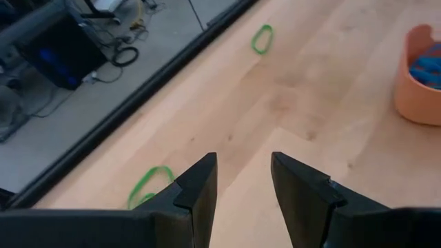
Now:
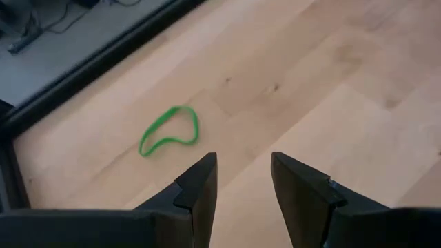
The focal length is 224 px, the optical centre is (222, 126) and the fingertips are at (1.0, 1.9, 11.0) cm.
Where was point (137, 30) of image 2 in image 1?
[120, 110]
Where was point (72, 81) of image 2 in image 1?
[67, 162]
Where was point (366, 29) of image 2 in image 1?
[288, 85]
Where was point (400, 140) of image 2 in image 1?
[322, 162]
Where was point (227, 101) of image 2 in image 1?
[193, 156]
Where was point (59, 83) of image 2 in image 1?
[54, 167]
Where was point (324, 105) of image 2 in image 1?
[266, 145]
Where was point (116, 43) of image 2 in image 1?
[101, 125]
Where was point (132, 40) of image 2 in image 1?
[114, 120]
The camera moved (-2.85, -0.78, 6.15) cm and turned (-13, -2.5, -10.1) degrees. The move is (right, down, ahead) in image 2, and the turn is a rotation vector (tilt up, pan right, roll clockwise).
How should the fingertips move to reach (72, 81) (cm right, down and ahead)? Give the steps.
Match in image 1: (67, 162)
Lens distortion: small
Corrected for the turn = (67, 162) rotated by (13, 2.5, 10.1) degrees = (81, 85)
Parallax in x = 81 - 72 = 9 px, too small to triangulate
Estimated depth ≈ 26.1 cm
Right of the camera = (x - centre x) × depth / focal length = (72 - 222) × 26.1 / 224 = -17.5 cm
Down from the camera = (y - centre y) × depth / focal length = (81 - 126) × 26.1 / 224 = -5.2 cm
From the fingertips = (right, down, depth) - fingertips = (-17.5, -5.2, 26.1) - (1.0, 1.9, 11.0) = (-18.5, -7.1, 15.1) cm
Between the fingers? no
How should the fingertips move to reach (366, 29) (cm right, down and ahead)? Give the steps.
Match in image 1: (288, 85)
Lens distortion: small
Corrected for the turn = (288, 85) rotated by (13, 2.5, 10.1) degrees = (315, 43)
Parallax in x = 315 - 366 = -51 px
Pixels from centre = 315 - 222 = 93 px
Depth = (focal length × move right - pixels from centre × move ahead) / parallax = (224 × (-2.85) - 93 × 6.15) / (-51) = (-638.4 - 571.95) / (-51) = -1210.35 / (-51) = 23.7 cm
Right of the camera ≈ 15.4 cm
Down from the camera ≈ -10.3 cm
From the fingertips = (right, down, depth) - fingertips = (15.4, -10.3, 23.7) - (1.0, 1.9, 11.0) = (14.4, -12.2, 12.7) cm
Between the fingers? no
